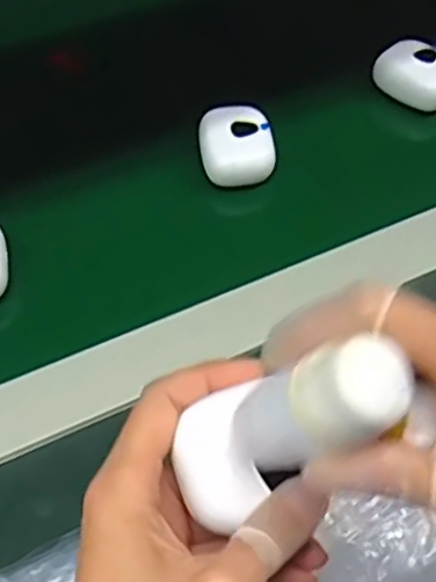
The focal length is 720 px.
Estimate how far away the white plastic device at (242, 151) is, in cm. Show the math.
Edge pixels: (236, 104), (236, 188)
Actual size ≈ 5.5 cm
Size in pixels = 188 − 104 = 84 px
Distance = focal length × actual size / size in pixels = 720 × 5.5 / 84 = 47.1 cm
